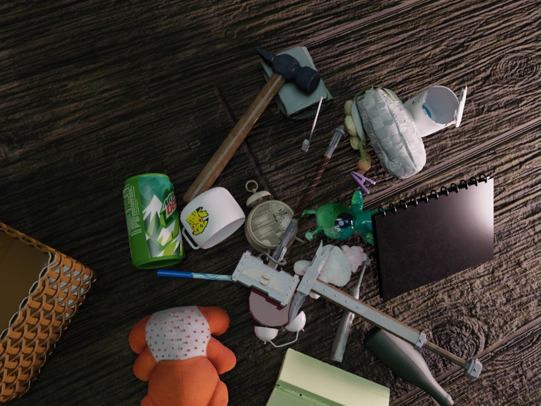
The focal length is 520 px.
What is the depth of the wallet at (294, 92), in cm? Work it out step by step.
Opposite edges: (266, 50), (301, 119)
Real size ~ 14.5 cm
Size in the image = sqrt((301 - 266)**2 + (119 - 50)**2) = 77 px
Distance = focal length * real size / size in the image = 520 * 14.5 / 77 = 97.9 cm
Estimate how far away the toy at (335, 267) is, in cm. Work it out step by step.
Opposite edges: (295, 262), (358, 268)
Real size ~ 11.0 cm
Size in the image = sqrt((358 - 295)**2 + (268 - 262)**2) = 63 px
Distance = focal length * real size / size in the image = 520 * 11.0 / 63 = 90.8 cm
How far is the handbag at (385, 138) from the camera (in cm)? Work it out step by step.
Opposite edges: (368, 87), (414, 175)
Real size ~ 17.7 cm
Size in the image = sqrt((414 - 368)**2 + (175 - 87)**2) = 99 px
Distance = focal length * real size / size in the image = 520 * 17.7 / 99 = 93.0 cm
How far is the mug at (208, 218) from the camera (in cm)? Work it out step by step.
Opposite edges: (183, 237), (235, 200)
Real size ~ 10.7 cm
Size in the image = sqrt((235 - 183)**2 + (237 - 200)**2) = 64 px
Distance = focal length * real size / size in the image = 520 * 10.7 / 64 = 86.9 cm
